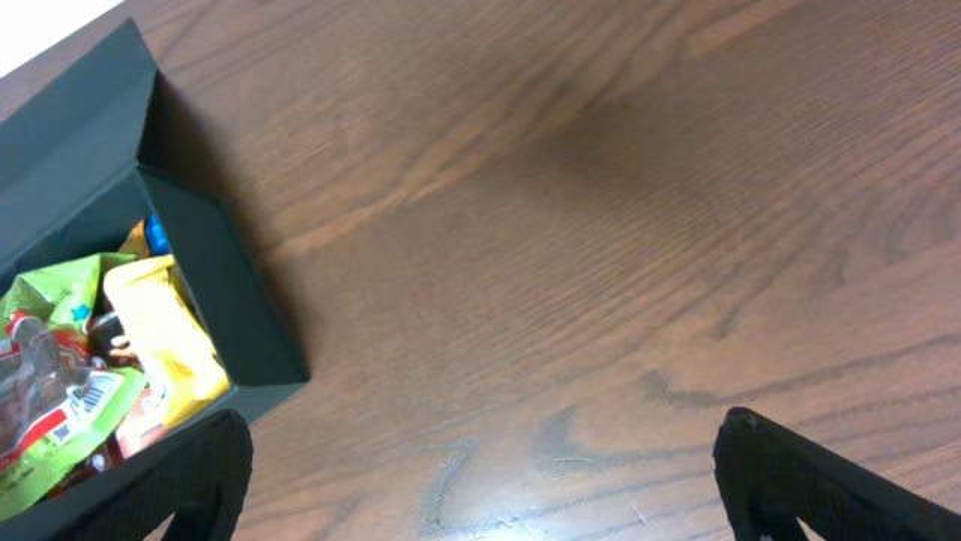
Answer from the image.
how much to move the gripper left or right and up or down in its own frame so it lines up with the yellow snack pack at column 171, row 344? 19.5 centimeters to the left and 10.1 centimeters down.
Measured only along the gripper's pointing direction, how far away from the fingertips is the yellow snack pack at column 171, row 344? 18.7 centimeters.
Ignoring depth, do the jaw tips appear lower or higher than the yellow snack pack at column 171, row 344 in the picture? Lower.
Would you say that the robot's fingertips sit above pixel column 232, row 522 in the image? Yes.
